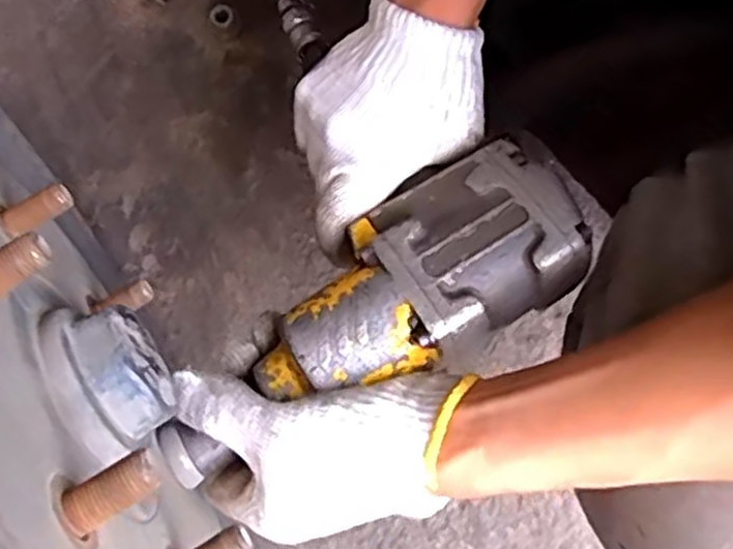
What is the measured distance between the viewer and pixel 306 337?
0.354m

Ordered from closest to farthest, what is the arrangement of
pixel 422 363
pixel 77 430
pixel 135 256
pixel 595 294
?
1. pixel 77 430
2. pixel 422 363
3. pixel 595 294
4. pixel 135 256

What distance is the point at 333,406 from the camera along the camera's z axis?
0.326 m

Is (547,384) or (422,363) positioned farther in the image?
(422,363)

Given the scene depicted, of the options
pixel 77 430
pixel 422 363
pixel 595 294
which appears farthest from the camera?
pixel 595 294

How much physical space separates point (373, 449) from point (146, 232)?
41.4 centimetres

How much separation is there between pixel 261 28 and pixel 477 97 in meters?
0.349

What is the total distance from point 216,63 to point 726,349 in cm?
52.1

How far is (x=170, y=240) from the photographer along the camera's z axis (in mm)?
661

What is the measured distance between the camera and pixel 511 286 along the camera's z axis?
36.0cm

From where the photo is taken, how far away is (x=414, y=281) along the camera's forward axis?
0.354 metres

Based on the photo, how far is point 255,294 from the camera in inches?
25.66

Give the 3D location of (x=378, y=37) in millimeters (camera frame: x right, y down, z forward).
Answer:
(6, -129, 382)

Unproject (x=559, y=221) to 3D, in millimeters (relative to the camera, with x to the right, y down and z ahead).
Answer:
(91, -28, 356)

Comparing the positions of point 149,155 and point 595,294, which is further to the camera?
point 149,155

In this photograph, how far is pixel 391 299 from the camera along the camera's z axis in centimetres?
35.3

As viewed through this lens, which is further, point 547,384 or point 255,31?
point 255,31

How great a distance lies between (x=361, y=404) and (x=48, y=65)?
0.528 metres

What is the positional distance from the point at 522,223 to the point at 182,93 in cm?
42.5

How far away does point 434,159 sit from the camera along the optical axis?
393mm

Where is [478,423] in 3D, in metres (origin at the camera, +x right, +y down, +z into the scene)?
(0.045, 0.058, 0.319)

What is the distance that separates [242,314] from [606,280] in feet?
1.101

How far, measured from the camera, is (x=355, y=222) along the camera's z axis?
0.390 metres
